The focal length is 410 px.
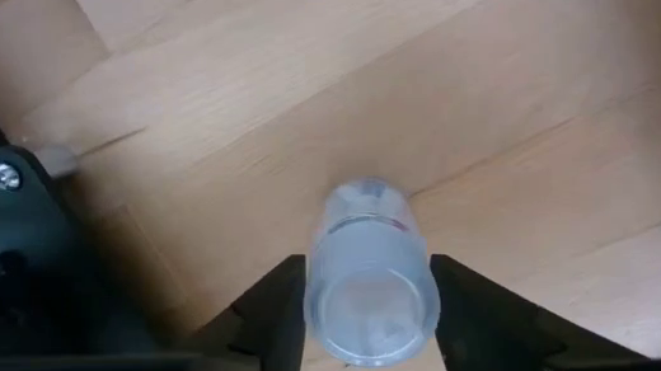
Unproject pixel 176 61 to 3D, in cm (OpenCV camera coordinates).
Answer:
(-5.6, -4.4, 14.9)

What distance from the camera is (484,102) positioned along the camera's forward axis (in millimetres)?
138

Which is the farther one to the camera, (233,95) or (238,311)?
(233,95)

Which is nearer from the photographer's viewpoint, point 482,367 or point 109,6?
point 482,367

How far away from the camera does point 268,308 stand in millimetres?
72

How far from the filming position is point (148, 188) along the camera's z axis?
16.4 cm

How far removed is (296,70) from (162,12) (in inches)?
2.03

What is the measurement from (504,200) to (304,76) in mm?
82

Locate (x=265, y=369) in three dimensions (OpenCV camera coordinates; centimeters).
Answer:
(-1.0, 2.8, 6.0)

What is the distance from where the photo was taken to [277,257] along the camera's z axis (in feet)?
0.54

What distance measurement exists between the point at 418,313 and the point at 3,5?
0.18 m

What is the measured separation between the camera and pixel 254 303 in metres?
0.07

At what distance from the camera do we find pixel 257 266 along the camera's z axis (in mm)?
166

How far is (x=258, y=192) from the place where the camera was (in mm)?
158

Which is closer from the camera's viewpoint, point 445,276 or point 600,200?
point 445,276

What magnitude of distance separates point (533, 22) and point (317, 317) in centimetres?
11.1

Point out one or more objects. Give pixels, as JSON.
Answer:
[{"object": "clear cylindrical bottle", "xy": [366, 277]}]

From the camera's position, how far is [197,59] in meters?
0.15
